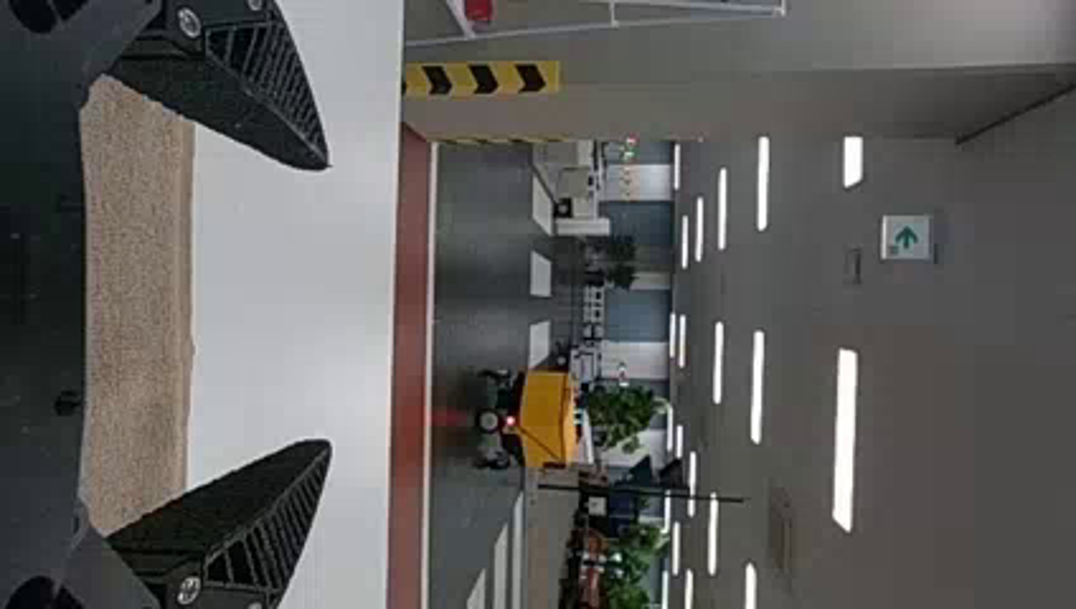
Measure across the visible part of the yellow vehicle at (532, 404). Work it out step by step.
True size ≈ 72.2 cm
Edge pixels: (531, 371), (535, 465)
Apparent size = sqrt((535 - 531)^2 + (465 - 371)^2) = 94 px
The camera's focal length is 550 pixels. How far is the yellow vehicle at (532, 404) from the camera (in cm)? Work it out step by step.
Depth = focal length * true size / apparent size = 550 * 72.2 / 94 = 422.4 cm
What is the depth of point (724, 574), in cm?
762.6
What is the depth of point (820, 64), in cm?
199.2
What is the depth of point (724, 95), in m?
2.226
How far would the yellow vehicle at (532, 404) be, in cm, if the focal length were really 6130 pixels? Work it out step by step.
Depth = focal length * true size / apparent size = 6130 * 72.2 / 94 = 4708.4 cm
